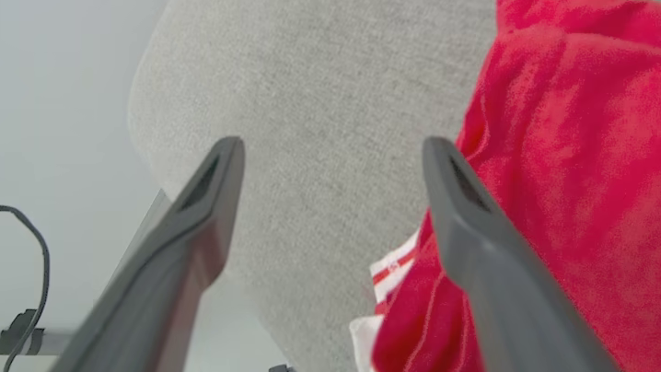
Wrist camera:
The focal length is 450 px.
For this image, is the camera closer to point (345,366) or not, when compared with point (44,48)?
yep
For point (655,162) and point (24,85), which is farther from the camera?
point (24,85)
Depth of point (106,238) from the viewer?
0.964 m
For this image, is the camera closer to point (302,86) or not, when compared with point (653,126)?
nope
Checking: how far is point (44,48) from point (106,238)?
0.412 m
